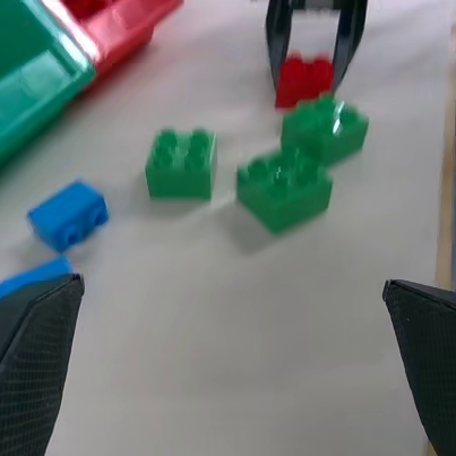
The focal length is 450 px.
From this photo, how wide is the blue block @ (65,217)?
Answer: Approx. 34 mm.
